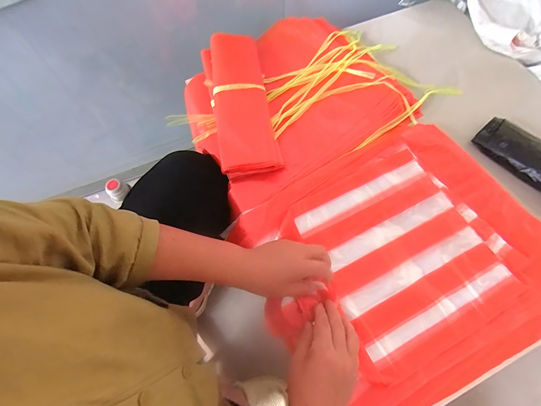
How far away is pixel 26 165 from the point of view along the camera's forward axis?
1.109 m

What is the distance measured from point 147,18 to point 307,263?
71.3 centimetres

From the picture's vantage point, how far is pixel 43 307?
0.216m

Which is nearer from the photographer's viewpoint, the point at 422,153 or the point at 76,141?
the point at 422,153

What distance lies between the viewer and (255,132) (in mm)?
523

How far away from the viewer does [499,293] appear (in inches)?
16.10

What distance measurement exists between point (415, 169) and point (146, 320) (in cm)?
50.8

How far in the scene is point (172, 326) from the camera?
1.150 ft

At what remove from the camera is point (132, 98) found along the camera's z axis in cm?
98.1

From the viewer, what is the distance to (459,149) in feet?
1.700

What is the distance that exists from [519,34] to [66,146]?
154.5 centimetres

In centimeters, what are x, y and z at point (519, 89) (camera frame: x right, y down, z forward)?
(62.5, -28.5, 64.7)

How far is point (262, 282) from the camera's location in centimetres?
36.9

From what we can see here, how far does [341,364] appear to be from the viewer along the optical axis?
1.074ft

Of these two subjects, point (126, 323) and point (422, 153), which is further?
point (422, 153)

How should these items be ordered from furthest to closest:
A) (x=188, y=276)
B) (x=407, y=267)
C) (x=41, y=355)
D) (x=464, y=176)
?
(x=464, y=176), (x=407, y=267), (x=188, y=276), (x=41, y=355)

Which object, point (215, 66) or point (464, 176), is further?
point (215, 66)

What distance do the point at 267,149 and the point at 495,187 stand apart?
43.5 cm

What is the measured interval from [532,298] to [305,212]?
0.384m

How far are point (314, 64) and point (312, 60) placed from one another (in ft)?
0.056

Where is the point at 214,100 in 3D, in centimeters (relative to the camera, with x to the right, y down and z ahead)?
(-12.1, -22.4, 56.4)

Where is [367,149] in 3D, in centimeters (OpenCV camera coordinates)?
(19.8, -10.8, 52.4)

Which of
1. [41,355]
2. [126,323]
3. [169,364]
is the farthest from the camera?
[169,364]
